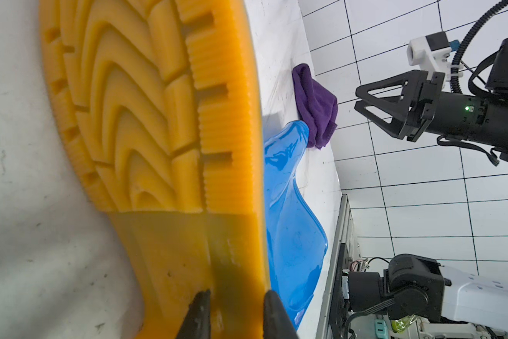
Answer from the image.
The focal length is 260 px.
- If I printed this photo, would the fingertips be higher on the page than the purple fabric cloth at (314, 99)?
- no
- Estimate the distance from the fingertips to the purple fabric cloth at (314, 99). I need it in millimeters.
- 387 mm
